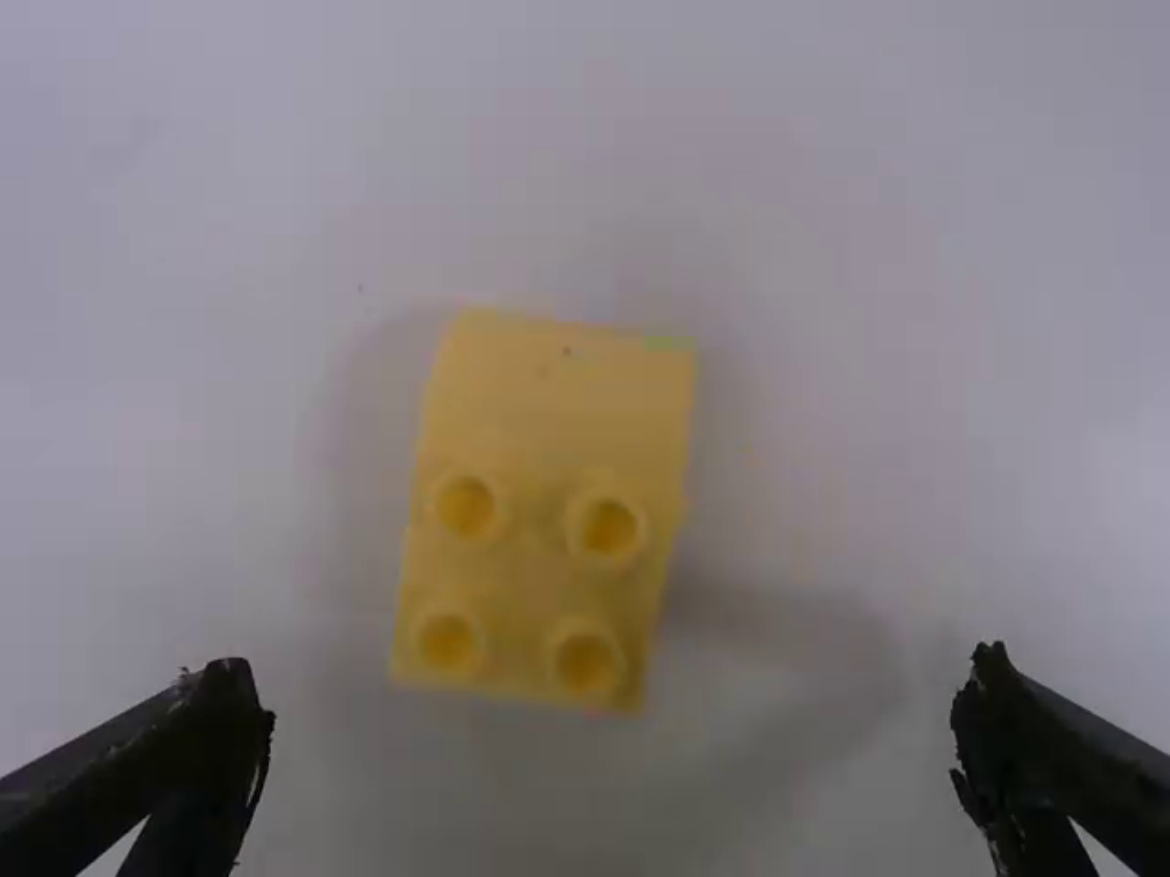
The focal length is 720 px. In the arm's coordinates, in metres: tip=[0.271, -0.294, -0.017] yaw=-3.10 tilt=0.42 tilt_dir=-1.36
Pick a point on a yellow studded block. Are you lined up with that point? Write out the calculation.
Yellow studded block: pixel (545, 503)
Where the gripper would land: (604, 704)
Error right in the image ≈ -0.007 m
Error up in the image ≈ 0.027 m
Image right, in the arm's axes = (cos(yaw), sin(yaw)) = (cos(-3.10), sin(-3.10)) = (-0.999, -0.042)
Image up, in the arm's axes = (-sin(yaw), cos(yaw)) = (0.042, -0.999)
Move = error right × image right + error up × image up = -0.007 × (-0.999, -0.042) + 0.027 × (0.042, -0.999) = (0.008, -0.027) m
Goal = tip + move = (0.271, -0.294) + (0.008, -0.027) = (0.279, -0.321) m
Length of the move = √(0.008² + (-0.027)²) = 0.028 m
Lined up (within 0.02 m)? 0.028 ≥ 0.02, so no
